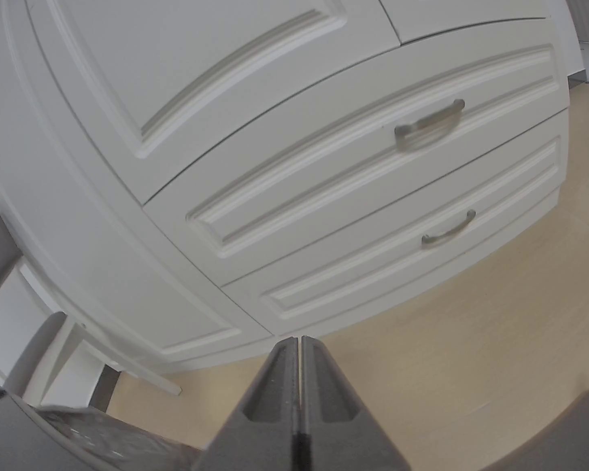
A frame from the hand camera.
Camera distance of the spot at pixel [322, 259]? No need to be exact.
33 cm from the camera.
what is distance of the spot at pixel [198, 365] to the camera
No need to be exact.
I'd estimate 54 cm.
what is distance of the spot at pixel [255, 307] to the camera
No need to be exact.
The camera is 38 cm from the spot at pixel [255, 307].
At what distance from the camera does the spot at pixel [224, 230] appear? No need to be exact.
It's roughly 29 cm from the lens.
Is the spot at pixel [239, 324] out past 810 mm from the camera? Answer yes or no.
no
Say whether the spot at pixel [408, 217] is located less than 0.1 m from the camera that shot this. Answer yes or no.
no
